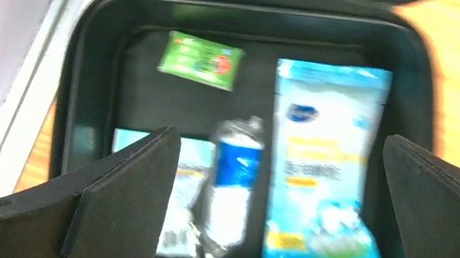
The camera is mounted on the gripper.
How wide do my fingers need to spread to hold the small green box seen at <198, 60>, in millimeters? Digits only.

35

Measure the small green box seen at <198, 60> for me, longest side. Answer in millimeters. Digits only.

59

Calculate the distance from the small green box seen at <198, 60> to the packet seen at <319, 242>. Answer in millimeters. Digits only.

178

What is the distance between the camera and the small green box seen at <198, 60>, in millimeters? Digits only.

296

